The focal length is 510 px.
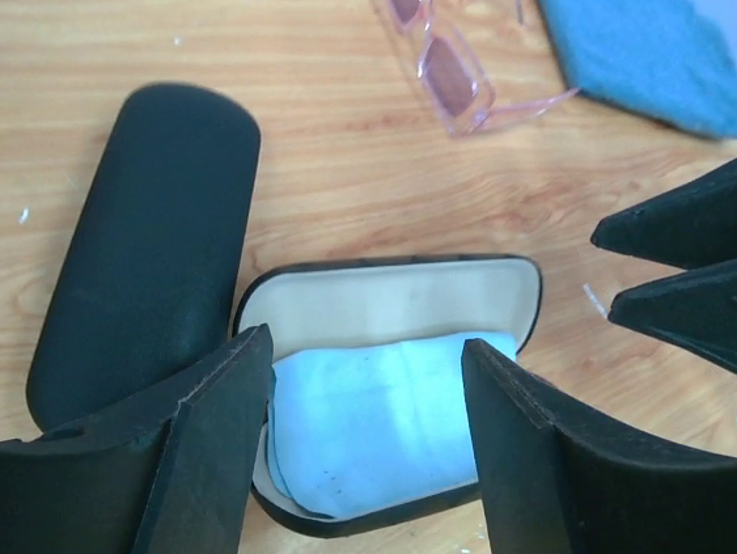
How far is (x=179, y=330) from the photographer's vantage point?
0.18m

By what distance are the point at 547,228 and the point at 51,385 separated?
0.30m

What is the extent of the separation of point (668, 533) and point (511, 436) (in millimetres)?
46

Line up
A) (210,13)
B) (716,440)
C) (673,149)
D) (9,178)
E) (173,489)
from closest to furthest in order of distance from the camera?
(173,489) → (9,178) → (210,13) → (716,440) → (673,149)

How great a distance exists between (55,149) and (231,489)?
185mm

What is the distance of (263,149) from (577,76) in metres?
0.29

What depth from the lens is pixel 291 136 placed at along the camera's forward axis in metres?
0.28

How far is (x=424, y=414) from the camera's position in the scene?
0.761ft

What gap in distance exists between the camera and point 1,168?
0.684 ft

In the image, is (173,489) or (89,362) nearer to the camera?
(173,489)

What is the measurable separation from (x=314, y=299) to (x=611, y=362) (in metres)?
0.21

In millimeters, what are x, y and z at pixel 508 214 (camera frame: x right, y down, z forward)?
(91, -41, 334)

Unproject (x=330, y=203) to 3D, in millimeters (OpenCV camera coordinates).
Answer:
(-20, -39, 274)

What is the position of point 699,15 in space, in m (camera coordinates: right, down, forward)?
(0.366, -0.289, 0.561)

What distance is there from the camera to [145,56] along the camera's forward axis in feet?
0.85

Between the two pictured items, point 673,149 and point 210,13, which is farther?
point 673,149

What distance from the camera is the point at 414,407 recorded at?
231 millimetres

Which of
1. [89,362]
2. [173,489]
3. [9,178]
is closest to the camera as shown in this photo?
[173,489]

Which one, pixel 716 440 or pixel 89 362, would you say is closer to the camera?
pixel 89 362

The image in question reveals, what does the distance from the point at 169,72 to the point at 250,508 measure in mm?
214

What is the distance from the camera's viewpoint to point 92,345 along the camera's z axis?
0.17 meters

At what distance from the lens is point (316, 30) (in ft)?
1.05

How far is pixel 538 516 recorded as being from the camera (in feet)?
0.27
